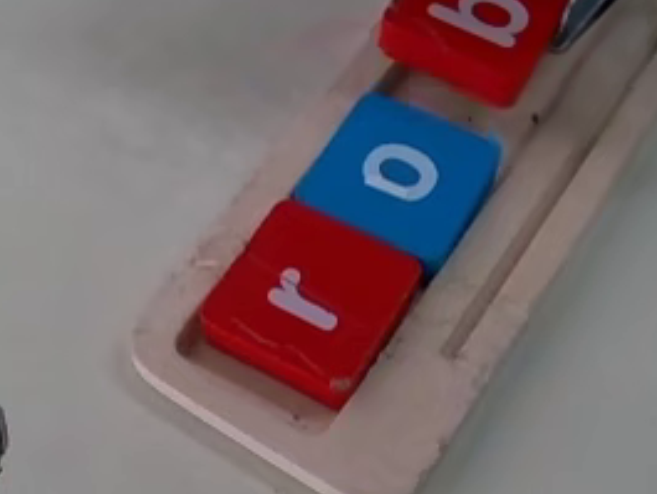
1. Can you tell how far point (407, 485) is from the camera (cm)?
16 cm
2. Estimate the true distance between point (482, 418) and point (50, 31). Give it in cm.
13 cm
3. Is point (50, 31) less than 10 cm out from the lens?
no
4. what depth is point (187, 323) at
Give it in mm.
178 mm
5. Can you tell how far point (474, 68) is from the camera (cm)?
20 cm
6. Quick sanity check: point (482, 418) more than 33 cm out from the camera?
no
